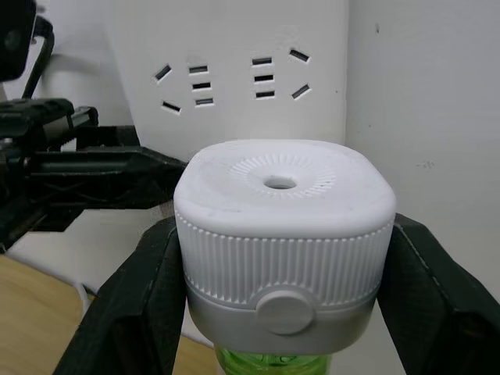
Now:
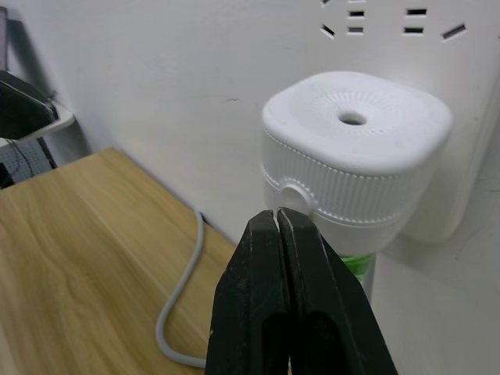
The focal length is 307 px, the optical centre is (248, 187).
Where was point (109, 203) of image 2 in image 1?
out of view
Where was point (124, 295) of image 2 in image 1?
out of view
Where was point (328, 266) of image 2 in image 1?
on the gripper
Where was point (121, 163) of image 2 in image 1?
out of view
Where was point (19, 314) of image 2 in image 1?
out of view
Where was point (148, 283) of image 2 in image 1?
out of view
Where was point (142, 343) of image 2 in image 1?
out of view
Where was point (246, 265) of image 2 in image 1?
on the gripper
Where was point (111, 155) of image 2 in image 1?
out of view
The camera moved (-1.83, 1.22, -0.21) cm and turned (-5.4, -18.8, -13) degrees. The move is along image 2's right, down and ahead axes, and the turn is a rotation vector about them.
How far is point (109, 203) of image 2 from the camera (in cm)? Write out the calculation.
Match in image 1: out of view, so can't triangulate
Estimated depth: about 49.3 cm
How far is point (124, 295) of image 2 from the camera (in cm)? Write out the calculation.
Match in image 1: out of view, so can't triangulate
Estimated depth: about 36.6 cm
